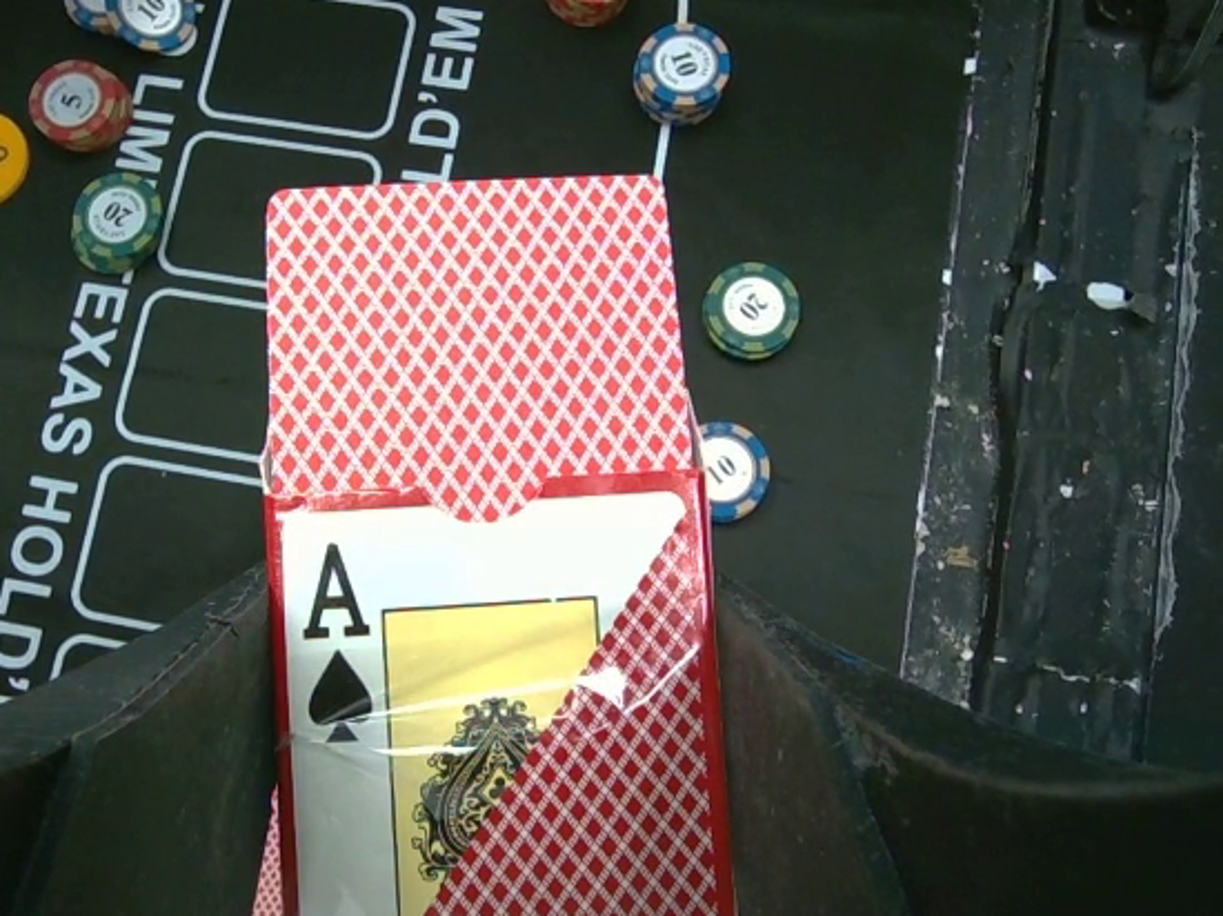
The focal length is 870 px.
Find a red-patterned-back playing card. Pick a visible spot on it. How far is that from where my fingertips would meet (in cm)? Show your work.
Where the fingertips would meet: at (497, 586), depth ~ 14.9 cm
Red-patterned-back playing card: at (503, 790), depth ~ 11.9 cm
Ahead = object depth - fingertip depth = 11.9 - 14.9 = -3.0 cm
Right of the fingertips ~ 0.1 cm
Down from the fingertips ~ 2.4 cm
Distance = sqrt(ahead**2 + right**2 + down**2) = sqrt((-3.0)**2 + 0.1**2 + 2.4**2) = 3.8 cm
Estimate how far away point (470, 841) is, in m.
0.12
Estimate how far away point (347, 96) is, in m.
0.41
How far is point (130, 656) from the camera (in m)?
0.10
